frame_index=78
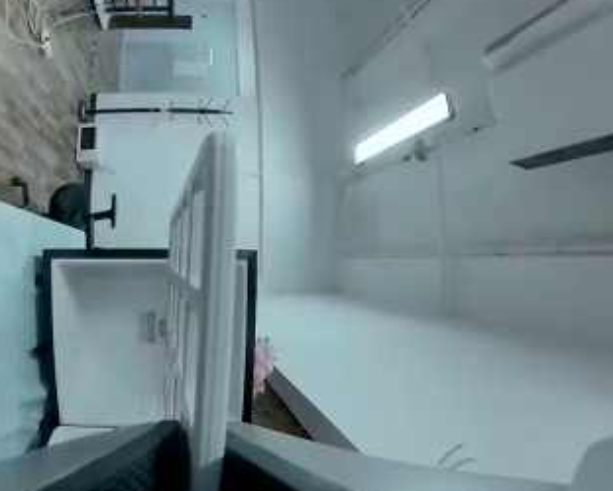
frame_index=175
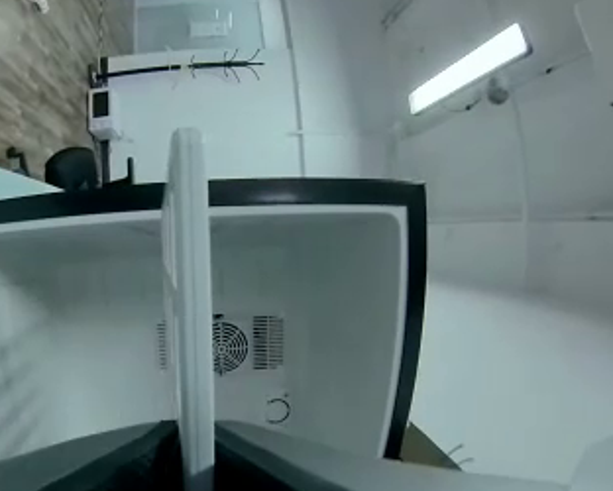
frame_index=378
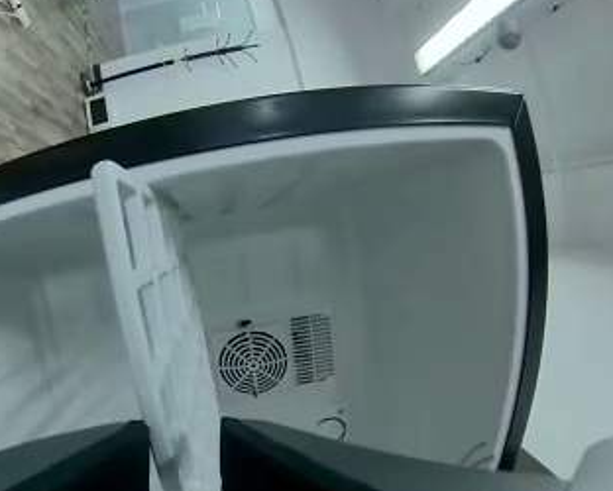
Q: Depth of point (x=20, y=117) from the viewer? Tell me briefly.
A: I'd estimate 3.9 feet.
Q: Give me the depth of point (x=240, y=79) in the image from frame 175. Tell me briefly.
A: Close to 9.2 feet.
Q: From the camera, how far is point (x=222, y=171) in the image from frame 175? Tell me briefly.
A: It's roughly 9.0 feet from the lens.
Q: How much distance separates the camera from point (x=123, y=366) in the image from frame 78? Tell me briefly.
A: I'd estimate 2.1 feet.
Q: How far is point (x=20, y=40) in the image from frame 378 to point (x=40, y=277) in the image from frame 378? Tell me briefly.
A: My estimate is 7.5 feet.
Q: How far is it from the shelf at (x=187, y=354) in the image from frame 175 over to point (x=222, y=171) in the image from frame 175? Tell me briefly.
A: About 9.4 feet.
